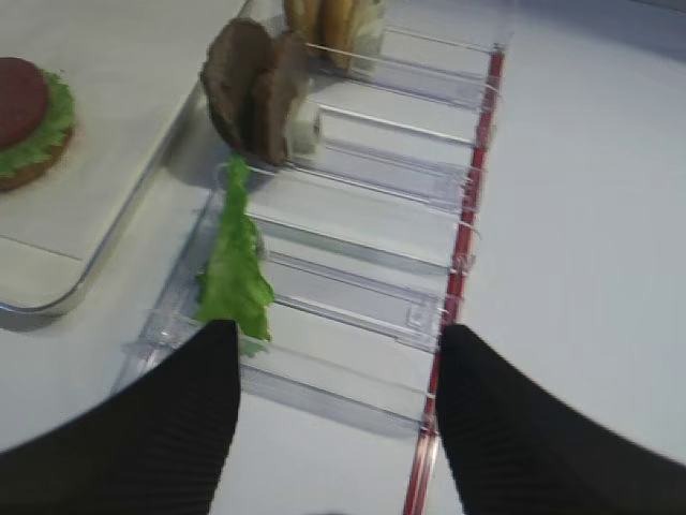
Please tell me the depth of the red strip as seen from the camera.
Roughly 303mm.
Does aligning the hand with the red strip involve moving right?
Yes.
